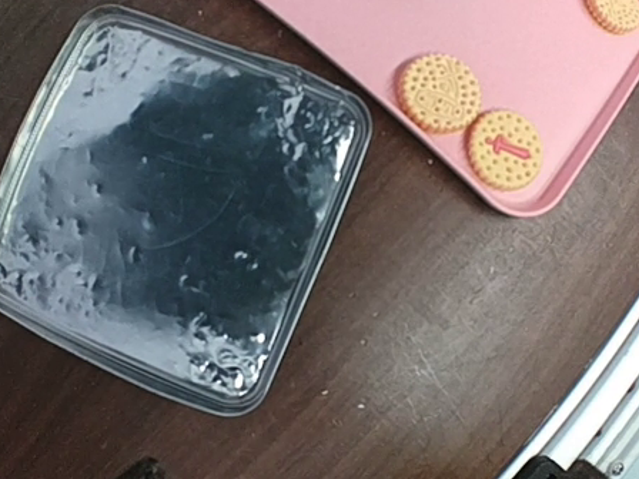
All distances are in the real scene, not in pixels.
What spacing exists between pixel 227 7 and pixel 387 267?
0.177 m

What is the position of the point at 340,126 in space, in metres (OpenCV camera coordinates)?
(0.011, -0.062, 0.257)

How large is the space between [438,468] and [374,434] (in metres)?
0.047

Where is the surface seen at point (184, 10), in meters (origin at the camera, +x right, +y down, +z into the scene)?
(-0.081, -0.134, 0.255)

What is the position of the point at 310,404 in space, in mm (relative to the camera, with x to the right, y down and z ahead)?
(-6, 90, 253)

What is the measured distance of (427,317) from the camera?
0.260m

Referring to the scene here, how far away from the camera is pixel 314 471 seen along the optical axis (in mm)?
252

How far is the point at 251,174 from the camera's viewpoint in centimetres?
25.3

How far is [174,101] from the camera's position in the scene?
0.251m

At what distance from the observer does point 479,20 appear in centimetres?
26.6

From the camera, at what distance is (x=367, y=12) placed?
260 mm

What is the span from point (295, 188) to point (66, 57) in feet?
0.524

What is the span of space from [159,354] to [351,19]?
8.52 inches

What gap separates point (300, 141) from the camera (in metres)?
0.256

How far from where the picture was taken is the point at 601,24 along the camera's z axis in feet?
0.891

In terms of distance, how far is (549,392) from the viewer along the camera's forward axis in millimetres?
265

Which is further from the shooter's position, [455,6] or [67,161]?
[455,6]

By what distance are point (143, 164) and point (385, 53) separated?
14.9 centimetres

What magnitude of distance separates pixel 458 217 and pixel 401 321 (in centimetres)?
6.7

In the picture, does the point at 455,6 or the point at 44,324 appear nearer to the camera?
the point at 44,324
